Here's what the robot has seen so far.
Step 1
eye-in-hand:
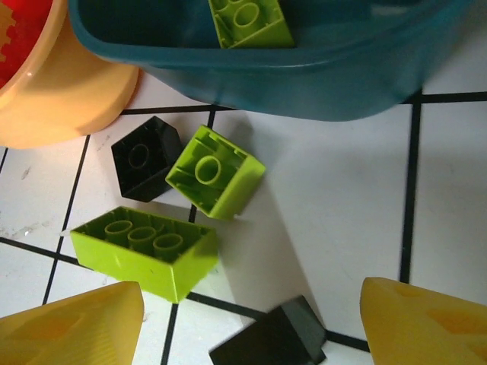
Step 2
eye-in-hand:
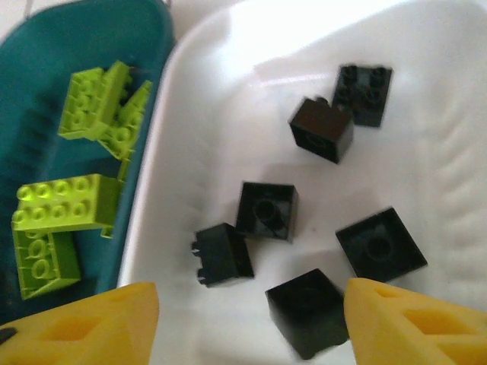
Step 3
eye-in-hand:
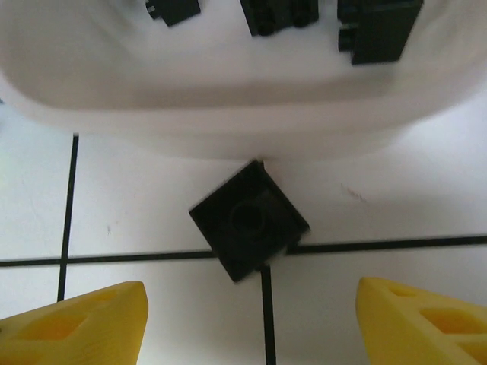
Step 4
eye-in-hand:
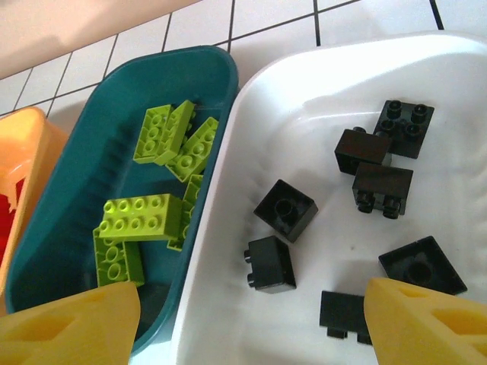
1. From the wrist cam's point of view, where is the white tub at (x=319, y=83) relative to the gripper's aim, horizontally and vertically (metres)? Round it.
right 0.05 m, up 0.04 m
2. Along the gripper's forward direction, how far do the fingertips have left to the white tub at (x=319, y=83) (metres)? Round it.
0.16 m
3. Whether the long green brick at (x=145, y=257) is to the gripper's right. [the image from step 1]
nope
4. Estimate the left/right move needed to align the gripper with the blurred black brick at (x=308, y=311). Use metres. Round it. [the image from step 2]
right 0.03 m
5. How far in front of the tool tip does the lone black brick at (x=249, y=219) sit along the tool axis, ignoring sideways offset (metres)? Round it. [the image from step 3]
0.02 m
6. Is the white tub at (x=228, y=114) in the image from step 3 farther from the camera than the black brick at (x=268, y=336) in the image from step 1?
nope
